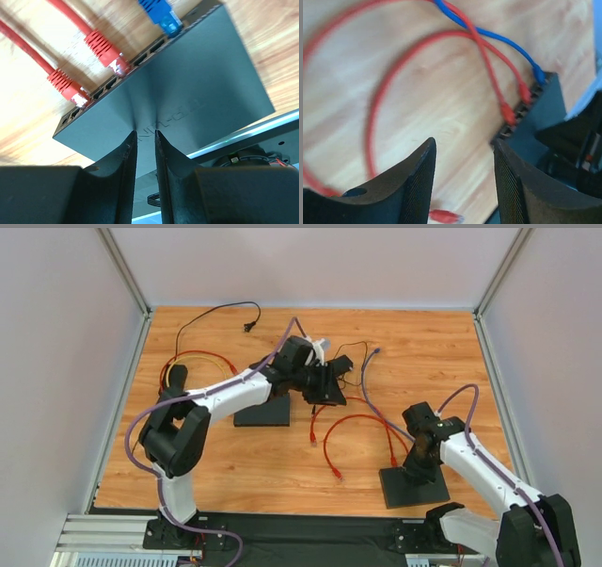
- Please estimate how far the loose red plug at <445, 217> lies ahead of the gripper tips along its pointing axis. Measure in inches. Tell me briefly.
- It's 0.6 in.
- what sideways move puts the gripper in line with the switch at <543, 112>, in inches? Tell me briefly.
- Should be 4.7 in right.
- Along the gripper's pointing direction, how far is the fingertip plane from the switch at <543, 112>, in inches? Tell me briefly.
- 6.7 in in the pointing direction.
